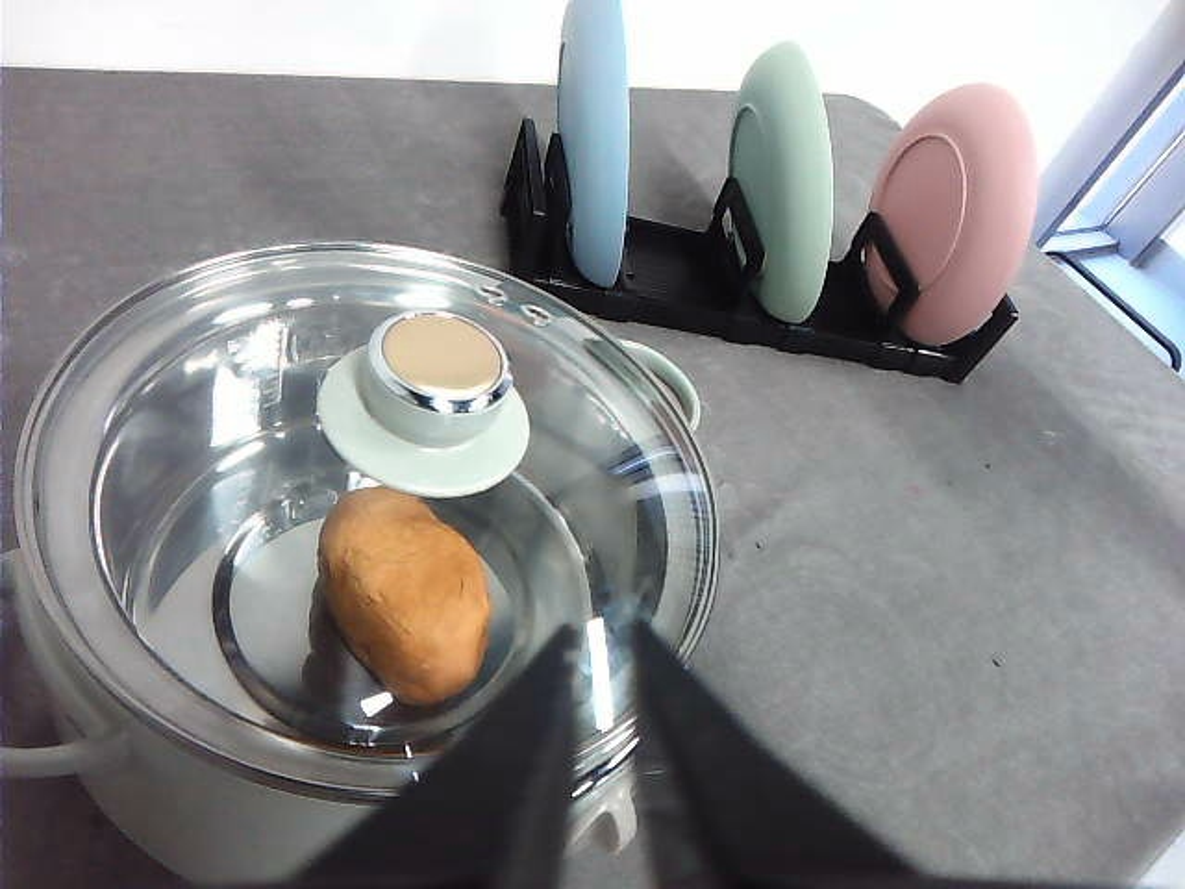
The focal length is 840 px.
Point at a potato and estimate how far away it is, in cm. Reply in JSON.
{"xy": [404, 578], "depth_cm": 31.9}
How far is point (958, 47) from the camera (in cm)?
113.2
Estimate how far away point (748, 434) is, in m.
0.61
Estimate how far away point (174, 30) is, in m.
0.65
